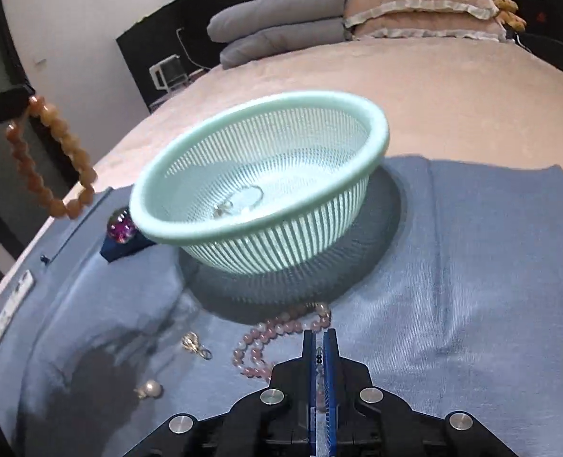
What's the as-the-crow-flies distance from the spot at (430, 395) to the spot at (146, 312)?
[A] 22.5cm
[B] 35.6cm
=> A
Seen from the camera, which is farther off, the spot at (278, 121) or the spot at (496, 85)?
[A] the spot at (496, 85)
[B] the spot at (278, 121)
=> A
Quick one: depth of the spot at (146, 312)?
[A] 5.7cm
[B] 9.1cm
[C] 22.8cm
[D] 14.4cm
=> C
Which of these two is further from the camera: the spot at (463, 262), the spot at (550, 321)?
[A] the spot at (550, 321)
[B] the spot at (463, 262)
=> B
The spot at (398, 198) farther than the spot at (430, 395) by?
[A] 39.5cm
[B] 10.7cm
[C] 20.6cm
[D] 5.6cm
=> B
